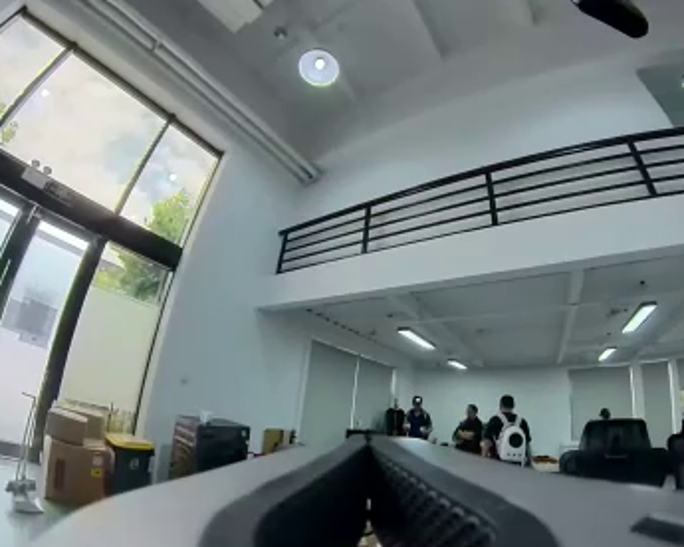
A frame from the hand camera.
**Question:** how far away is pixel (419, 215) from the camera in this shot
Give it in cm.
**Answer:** 330.4

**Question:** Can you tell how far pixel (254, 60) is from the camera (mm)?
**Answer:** 4062

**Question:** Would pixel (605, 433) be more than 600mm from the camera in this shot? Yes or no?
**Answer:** yes

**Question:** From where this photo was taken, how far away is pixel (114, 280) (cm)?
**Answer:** 293.9

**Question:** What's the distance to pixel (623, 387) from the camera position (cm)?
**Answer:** 473.5

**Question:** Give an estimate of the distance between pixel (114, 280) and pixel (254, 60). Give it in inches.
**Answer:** 146.8

